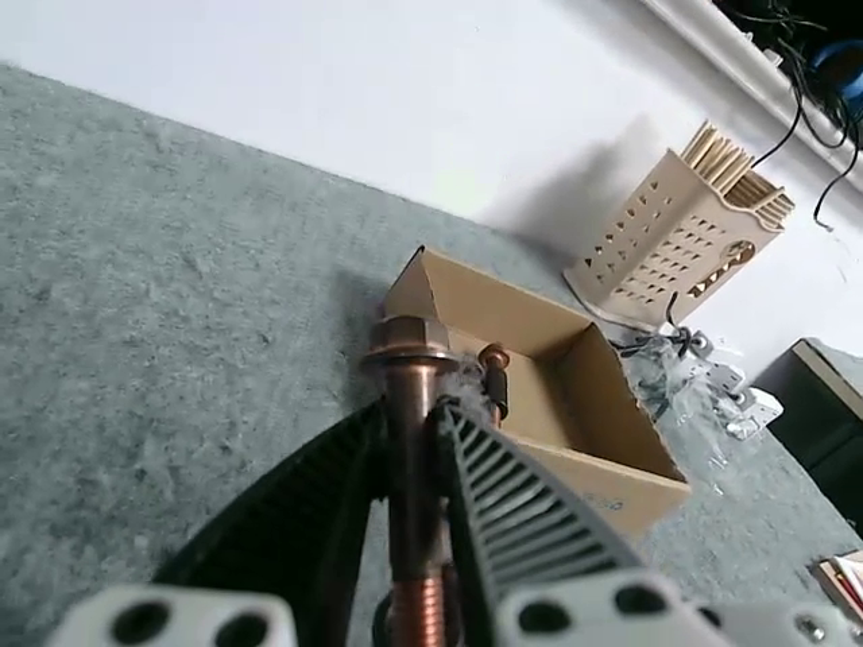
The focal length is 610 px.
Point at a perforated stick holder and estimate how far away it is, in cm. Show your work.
Position in the image: (676, 239)
Edge pixels: (613, 320), (721, 195)
Size in the image = √((721 - 613)² + (320 - 195)²) = 165 px
Actual size ≈ 15.6 cm
Distance = focal length · actual size / size in the image = 610 · 15.6 / 165 = 57.7 cm
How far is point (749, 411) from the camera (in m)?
0.589
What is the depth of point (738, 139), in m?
0.685
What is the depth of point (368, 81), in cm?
46.3
